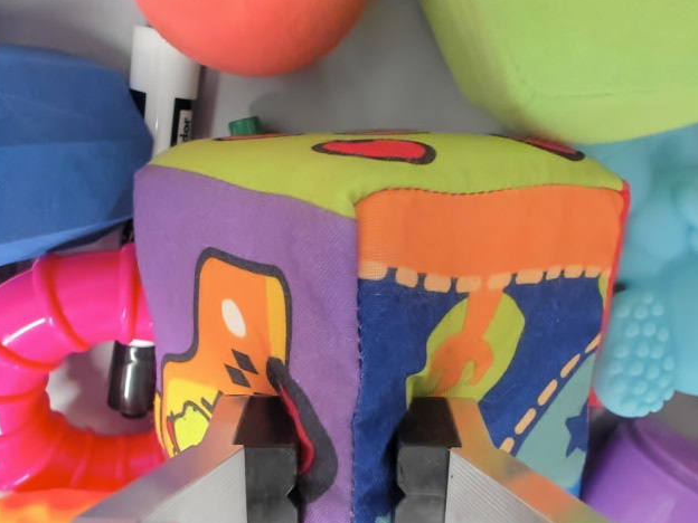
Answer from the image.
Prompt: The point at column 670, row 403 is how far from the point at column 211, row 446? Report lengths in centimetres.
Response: 17.4 centimetres

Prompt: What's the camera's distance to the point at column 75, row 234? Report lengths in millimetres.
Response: 146 millimetres

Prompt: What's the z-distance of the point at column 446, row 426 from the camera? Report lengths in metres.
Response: 0.093 metres

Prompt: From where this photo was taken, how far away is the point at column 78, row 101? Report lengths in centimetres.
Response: 14.2 centimetres

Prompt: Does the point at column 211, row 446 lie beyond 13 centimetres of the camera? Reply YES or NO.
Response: NO

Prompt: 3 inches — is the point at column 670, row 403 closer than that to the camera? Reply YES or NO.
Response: NO

